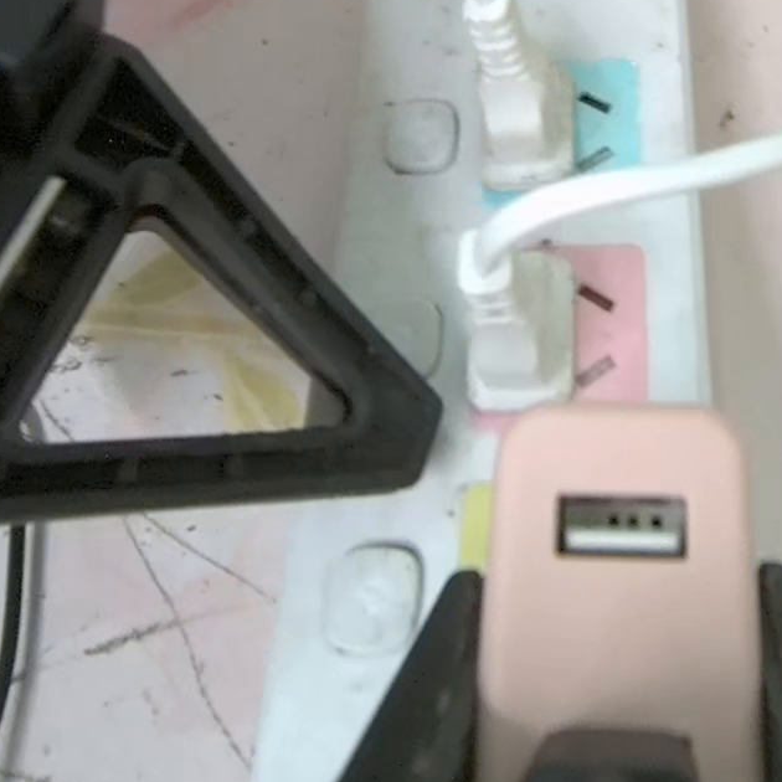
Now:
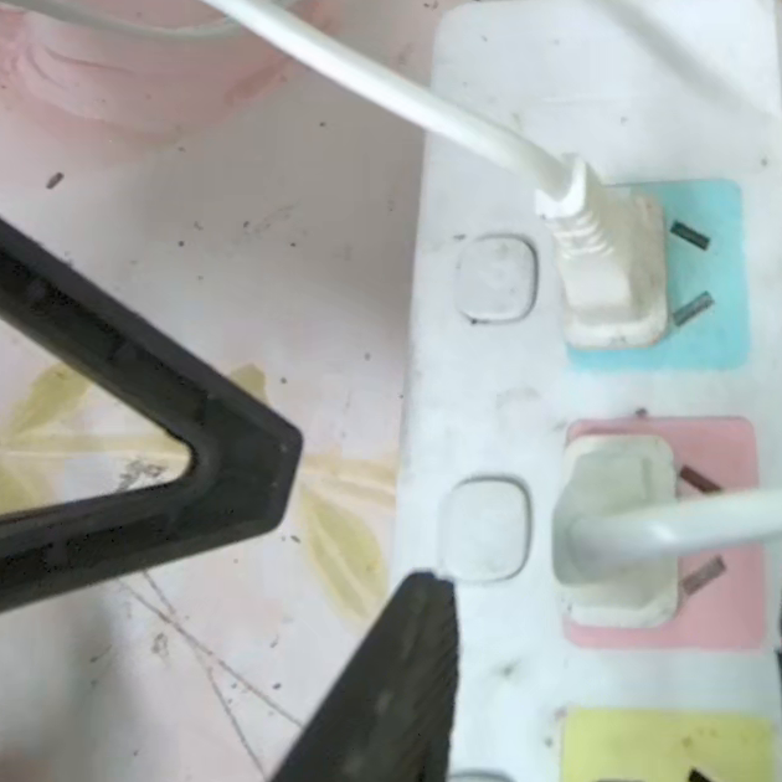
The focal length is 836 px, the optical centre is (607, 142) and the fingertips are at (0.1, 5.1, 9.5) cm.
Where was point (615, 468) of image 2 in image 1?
[519, 277]
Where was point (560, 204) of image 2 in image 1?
[485, 9]
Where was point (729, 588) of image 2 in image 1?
[619, 383]
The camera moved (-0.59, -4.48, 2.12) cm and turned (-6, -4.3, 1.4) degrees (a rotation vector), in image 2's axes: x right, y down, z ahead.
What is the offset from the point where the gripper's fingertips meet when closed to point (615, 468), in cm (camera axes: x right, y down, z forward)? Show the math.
Same point in image 1: (519, 277)
Lens distortion: small
Corrected for the turn = (519, 277) rotated by (6, 4.3, -1.4) degrees = (585, 189)
Disparity in y = 189 − 468 = -279 px
Pixels from centre = 189 − 142 = 47 px
Depth = (focal length × move down − pixels from centre × move ahead) ÷ disparity = (836 × (-4.48) − 47 × 2.12) ÷ (-279) = (-3745.28 − 99.64) ÷ (-279) = -3844.92 ÷ (-279) = 13.8 cm
Right of the camera ≈ 0.1 cm
Down from the camera ≈ 5.0 cm
From the fingertips = (right, down, depth) − fingertips = (0.1, 5.0, 13.8) − (0.1, 5.1, 9.5) = (0.0, -0.1, 4.3) cm
Between the fingers? no
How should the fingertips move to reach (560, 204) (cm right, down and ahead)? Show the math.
Same point in image 1: (485, 9)
Lens distortion: small
Corrected for the turn = (485, 9) rotated by (6, 4.3, -1.4) degrees = (542, -79)
Disparity in y = -79 − 204 = -283 px
Pixels from centre = -79 − 142 = -221 px
Depth = (focal length × move down − pixels from centre × move ahead) ÷ disparity = (836 × (-4.48) − (-221) × 2.12) ÷ (-283) = (-3745.28 − (-468.52)) ÷ (-283) = -3276.76 ÷ (-283) = 11.6 cm
Right of the camera = (x − centre x) × depth ÷ focal length = (560 − 607) × 11.6 ÷ 836 = -0.7 cm
Down from the camera = (y − centre y) × depth ÷ focal length = (204 − 142) × 11.6 ÷ 836 = 0.9 cm
From the fingertips = (right, down, depth) − fingertips = (-0.7, 0.9, 11.6) − (0.1, 5.1, 9.5) = (-0.8, -4.2, 2.1) cm
Between the fingers? no
